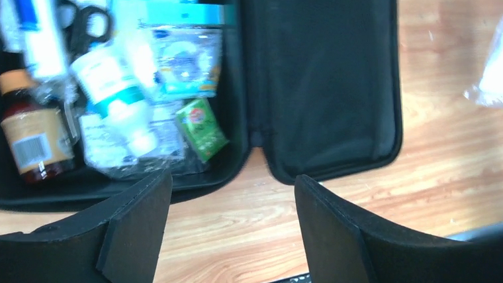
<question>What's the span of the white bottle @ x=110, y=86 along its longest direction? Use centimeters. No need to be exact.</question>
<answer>I'd guess 10 cm.</answer>
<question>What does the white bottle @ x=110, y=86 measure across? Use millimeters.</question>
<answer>It's about 42 mm across.</answer>
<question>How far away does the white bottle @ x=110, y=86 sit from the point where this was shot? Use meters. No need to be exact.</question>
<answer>Maybe 0.25 m.</answer>
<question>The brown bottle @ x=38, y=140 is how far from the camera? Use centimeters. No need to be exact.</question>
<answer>Depth: 24 cm.</answer>
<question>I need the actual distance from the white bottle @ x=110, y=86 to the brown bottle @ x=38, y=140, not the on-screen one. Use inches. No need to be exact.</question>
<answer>That's roughly 3 in.</answer>
